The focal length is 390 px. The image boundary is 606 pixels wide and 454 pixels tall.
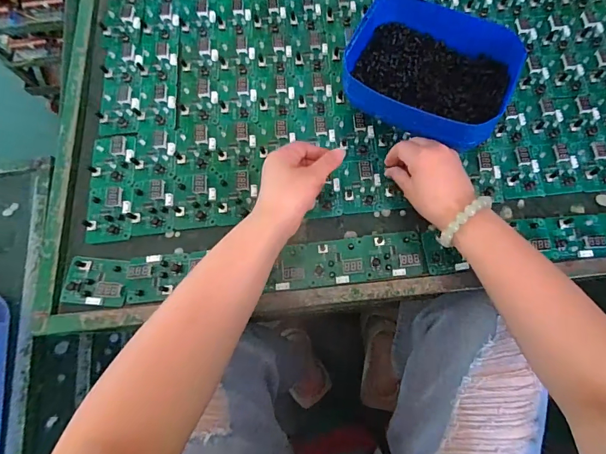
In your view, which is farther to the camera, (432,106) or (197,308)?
(432,106)

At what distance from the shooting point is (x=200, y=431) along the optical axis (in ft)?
1.44

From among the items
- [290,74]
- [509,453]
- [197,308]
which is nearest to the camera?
[197,308]

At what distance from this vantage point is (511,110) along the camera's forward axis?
457 mm

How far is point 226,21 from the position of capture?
52.4cm

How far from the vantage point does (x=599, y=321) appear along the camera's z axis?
295 mm

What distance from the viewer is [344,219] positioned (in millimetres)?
456

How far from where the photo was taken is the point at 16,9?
0.85 m

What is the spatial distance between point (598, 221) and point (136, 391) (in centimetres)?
48.1

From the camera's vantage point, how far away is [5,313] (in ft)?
1.73

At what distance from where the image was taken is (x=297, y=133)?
47.9 centimetres

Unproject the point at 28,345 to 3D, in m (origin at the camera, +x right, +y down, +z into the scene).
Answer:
(-0.318, 0.135, 0.519)

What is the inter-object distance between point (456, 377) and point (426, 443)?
0.258ft

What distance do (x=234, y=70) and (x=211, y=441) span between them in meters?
0.43

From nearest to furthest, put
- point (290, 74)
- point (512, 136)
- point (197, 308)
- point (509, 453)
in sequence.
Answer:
point (197, 308)
point (509, 453)
point (512, 136)
point (290, 74)

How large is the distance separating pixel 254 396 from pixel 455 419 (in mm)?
230

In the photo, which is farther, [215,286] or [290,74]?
[290,74]

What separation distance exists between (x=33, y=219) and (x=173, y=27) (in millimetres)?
314

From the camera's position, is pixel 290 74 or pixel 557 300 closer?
pixel 557 300

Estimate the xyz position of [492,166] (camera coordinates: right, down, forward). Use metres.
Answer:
(0.233, -0.075, 0.441)

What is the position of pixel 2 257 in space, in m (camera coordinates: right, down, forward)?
(-0.377, 0.034, 0.554)

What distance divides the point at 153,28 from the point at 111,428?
1.562 feet

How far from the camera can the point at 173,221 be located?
0.47 m
